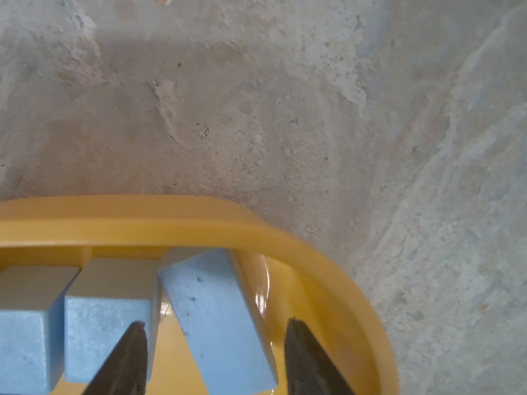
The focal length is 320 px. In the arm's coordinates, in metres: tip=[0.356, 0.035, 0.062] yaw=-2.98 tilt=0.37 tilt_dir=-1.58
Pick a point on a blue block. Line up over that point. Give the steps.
Blue block: pixel (202, 279)
Spot straight below the gripper: (214, 291)
Error right in the image ~ -0.004 m
Error up in the image ~ 0.005 m
Image right, in the arm's axes = (cos(yaw), sin(yaw)) = (cos(-2.98), sin(-2.98)) = (-0.987, -0.161)
Image up, in the arm's axes = (-sin(yaw), cos(yaw)) = (0.161, -0.987)
Move = error right * image right + error up * image up = -0.004 * (-0.987, -0.161) + 0.005 * (0.161, -0.987) = (0.005, -0.004) m
New position = tip + move = (0.356, 0.035) + (0.005, -0.004) = (0.361, 0.031) m
Length of the move = sqrt(0.005**2 + (-0.004)**2) = 0.006 m
Lined up to begin with (within 0.02 m)? 0.006 < 0.02, so yes
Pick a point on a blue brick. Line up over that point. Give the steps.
Blue brick: pixel (13, 317)
Spot straight below the gripper: (214, 291)
Error right in the image ~ -0.067 m
Error up in the image ~ -0.003 m
Image right, in the arm's axes = (cos(yaw), sin(yaw)) = (cos(-2.98), sin(-2.98)) = (-0.987, -0.161)
Image up, in the arm's axes = (-sin(yaw), cos(yaw)) = (0.161, -0.987)
Move = error right * image right + error up * image up = -0.067 * (-0.987, -0.161) + (-0.003) * (0.161, -0.987) = (0.066, 0.014) m
New position = tip + move = (0.356, 0.035) + (0.066, 0.014) = (0.422, 0.049) m
Length of the move = sqrt(0.066**2 + 0.014**2) = 0.067 m
Lined up to begin with (within 0.02 m)? 0.067 >= 0.02, so no
